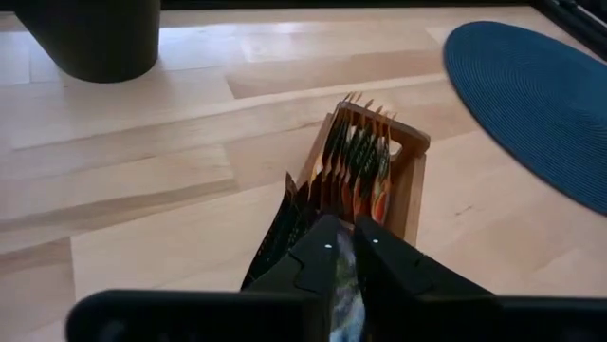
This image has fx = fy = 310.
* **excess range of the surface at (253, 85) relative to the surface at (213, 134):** 43 mm
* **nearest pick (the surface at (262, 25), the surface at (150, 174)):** The surface at (150, 174)
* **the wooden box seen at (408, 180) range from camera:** 211 mm
